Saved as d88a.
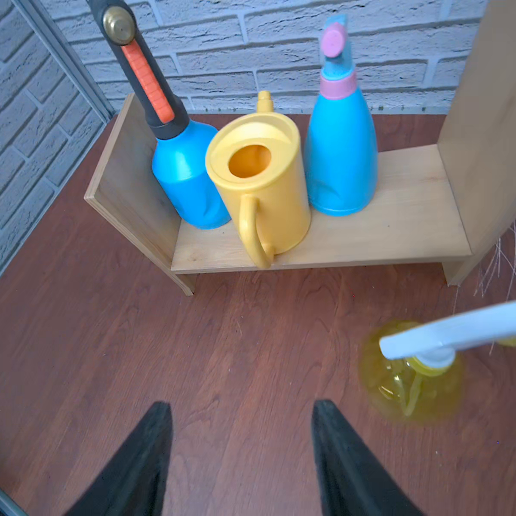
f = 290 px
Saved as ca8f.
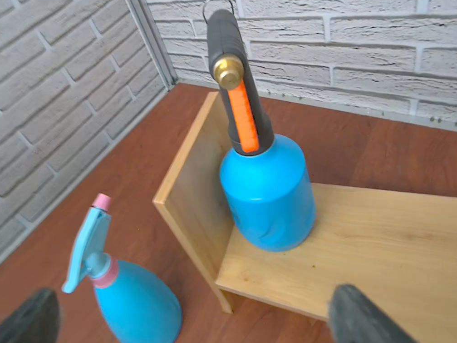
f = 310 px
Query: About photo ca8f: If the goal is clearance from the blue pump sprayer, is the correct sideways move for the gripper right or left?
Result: right
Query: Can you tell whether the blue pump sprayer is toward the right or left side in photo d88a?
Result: right
